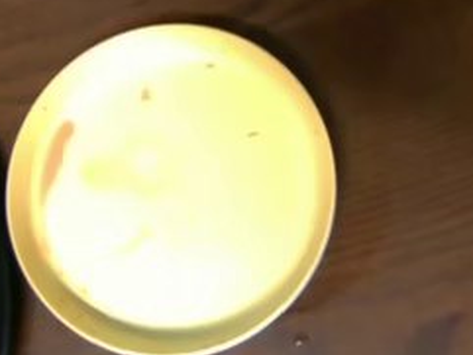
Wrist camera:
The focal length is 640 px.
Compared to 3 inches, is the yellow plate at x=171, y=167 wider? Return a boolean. True
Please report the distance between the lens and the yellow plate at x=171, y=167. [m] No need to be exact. The depth is 0.37 meters.
